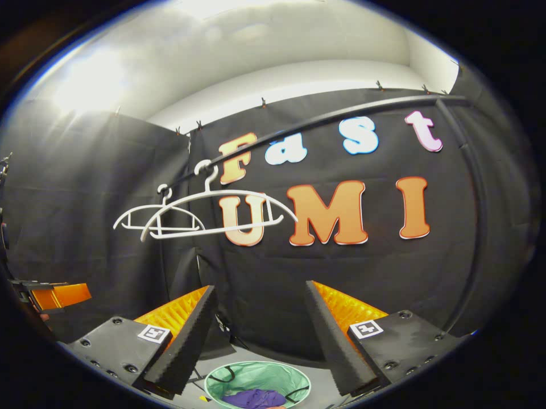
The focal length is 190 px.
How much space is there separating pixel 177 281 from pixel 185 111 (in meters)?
2.85

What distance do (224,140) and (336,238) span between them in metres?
1.07

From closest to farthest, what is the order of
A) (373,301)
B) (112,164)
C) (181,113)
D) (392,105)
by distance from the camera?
(392,105) < (373,301) < (112,164) < (181,113)

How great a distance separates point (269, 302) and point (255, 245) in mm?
391

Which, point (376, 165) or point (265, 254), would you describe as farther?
point (265, 254)

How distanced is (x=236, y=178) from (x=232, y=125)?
1.708 feet

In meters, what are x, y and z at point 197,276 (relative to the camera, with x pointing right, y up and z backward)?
(-0.550, -0.612, -1.171)

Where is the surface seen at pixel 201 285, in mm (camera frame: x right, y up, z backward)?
(-523, -690, -1165)

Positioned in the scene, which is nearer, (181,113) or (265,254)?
(265,254)

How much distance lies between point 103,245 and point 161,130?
1.14 metres

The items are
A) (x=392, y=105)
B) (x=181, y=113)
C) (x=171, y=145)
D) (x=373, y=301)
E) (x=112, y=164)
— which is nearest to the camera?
(x=392, y=105)

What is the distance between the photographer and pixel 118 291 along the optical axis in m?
0.69

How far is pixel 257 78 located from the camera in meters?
1.93

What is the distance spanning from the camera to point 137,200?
39.01 inches

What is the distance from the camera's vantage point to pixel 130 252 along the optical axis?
0.86 metres

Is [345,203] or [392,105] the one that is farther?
[345,203]

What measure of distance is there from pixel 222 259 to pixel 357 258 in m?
0.81

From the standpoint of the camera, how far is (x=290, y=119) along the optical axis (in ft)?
3.39

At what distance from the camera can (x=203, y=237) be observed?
121.2cm

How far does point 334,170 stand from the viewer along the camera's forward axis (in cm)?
85.6

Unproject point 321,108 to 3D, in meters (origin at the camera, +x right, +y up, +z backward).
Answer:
(0.312, 0.666, -0.954)

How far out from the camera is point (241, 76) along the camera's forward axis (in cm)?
207.9

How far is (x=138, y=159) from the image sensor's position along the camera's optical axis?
40.75 inches
